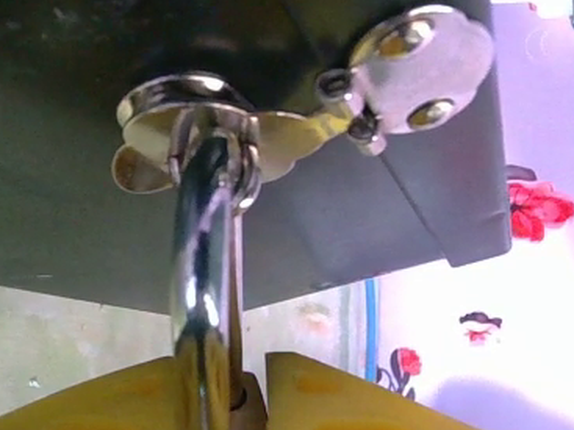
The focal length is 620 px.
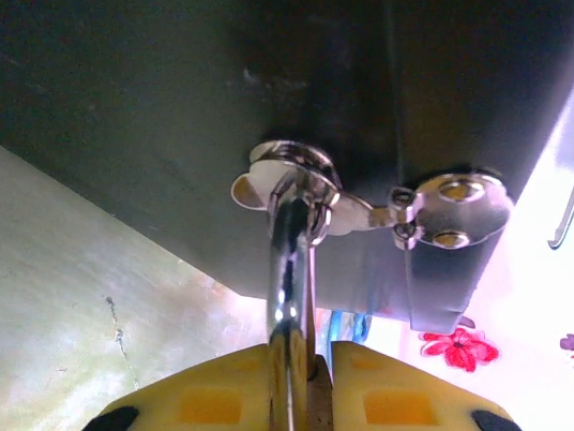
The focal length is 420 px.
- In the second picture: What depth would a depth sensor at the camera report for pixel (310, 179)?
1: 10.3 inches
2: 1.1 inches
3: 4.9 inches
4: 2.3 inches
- 4
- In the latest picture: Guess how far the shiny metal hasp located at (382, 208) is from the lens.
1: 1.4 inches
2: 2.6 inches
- 2
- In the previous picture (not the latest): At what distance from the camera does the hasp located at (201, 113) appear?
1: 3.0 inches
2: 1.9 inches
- 1
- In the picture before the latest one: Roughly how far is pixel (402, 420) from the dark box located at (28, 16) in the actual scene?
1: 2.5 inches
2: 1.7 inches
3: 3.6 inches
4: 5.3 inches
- 1
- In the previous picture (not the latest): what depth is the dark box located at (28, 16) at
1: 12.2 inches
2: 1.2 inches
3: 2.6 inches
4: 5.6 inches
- 3
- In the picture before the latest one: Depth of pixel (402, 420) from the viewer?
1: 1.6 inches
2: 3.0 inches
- 2
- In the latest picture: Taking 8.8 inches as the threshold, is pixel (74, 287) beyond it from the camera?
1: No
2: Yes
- 1
